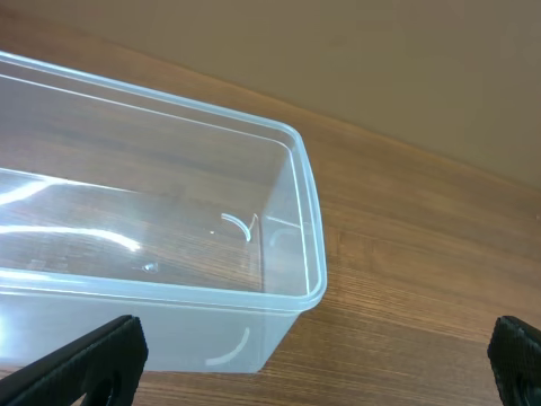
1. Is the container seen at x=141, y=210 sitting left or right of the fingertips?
Left.
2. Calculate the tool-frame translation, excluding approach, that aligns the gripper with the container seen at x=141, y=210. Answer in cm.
Left by 15.8 centimeters, then down by 7.3 centimeters.
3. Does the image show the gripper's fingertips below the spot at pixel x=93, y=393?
No.
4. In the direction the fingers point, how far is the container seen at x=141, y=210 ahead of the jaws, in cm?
21.3 centimeters.
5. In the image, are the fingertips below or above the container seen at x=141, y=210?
Below.
